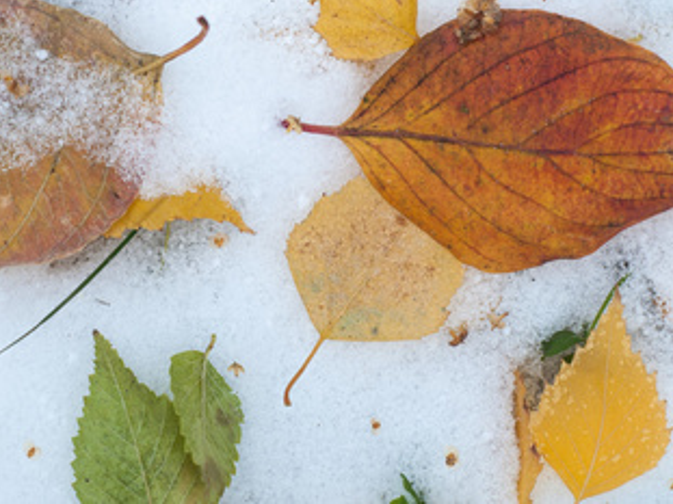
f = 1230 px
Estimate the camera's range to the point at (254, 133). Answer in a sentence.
The estimated depth of the point at (254, 133) from the camera is 28.3 centimeters.
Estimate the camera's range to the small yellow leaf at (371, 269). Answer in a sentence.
The estimated depth of the small yellow leaf at (371, 269) from the camera is 27.9 centimeters.
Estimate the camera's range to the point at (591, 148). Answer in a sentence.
The estimated depth of the point at (591, 148) from the camera is 26.7 centimeters.
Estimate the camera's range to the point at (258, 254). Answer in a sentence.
The estimated depth of the point at (258, 254) from the camera is 28.6 centimeters.
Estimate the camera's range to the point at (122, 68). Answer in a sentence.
The estimated depth of the point at (122, 68) from the camera is 27.5 centimeters.
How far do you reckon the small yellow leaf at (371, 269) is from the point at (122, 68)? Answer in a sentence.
Between the small yellow leaf at (371, 269) and the point at (122, 68), the distance is 7.2 centimeters.
